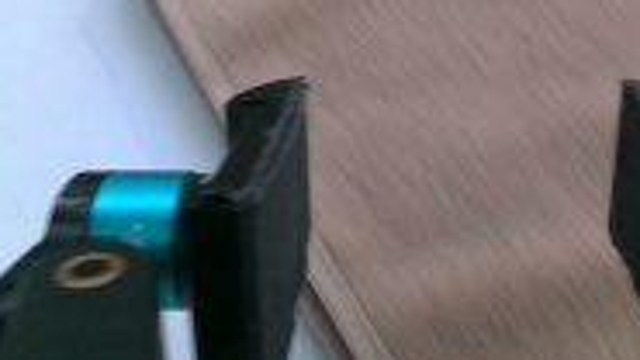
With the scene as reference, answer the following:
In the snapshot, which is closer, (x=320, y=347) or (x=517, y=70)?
(x=320, y=347)

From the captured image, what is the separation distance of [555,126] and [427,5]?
6.2cm

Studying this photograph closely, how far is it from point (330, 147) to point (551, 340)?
0.081 m

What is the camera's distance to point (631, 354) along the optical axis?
184mm

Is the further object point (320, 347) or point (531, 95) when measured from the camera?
point (531, 95)

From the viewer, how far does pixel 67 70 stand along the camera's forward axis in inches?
9.55

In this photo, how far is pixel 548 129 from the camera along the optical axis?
220 mm

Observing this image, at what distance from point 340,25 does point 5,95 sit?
0.106m

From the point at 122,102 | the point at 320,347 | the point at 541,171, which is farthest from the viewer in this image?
the point at 122,102

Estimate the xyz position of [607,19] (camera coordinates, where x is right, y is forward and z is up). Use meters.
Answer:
(0.097, 0.242, 0.054)

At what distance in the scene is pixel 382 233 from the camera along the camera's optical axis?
0.205 m

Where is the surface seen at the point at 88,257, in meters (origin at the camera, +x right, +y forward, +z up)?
(-0.021, 0.072, -0.007)

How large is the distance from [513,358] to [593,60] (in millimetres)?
103

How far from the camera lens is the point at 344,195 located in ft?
0.697

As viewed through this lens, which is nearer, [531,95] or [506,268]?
[506,268]

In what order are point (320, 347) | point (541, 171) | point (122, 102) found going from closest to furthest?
point (320, 347), point (541, 171), point (122, 102)

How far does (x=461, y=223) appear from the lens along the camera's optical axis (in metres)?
0.205

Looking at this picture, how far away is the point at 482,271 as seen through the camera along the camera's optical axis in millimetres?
198

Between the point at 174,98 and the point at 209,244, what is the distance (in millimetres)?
166

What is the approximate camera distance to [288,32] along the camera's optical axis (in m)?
0.246

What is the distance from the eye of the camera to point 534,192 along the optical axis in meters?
0.209

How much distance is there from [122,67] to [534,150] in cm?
13.1

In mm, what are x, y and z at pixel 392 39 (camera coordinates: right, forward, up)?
(24, 242, 46)
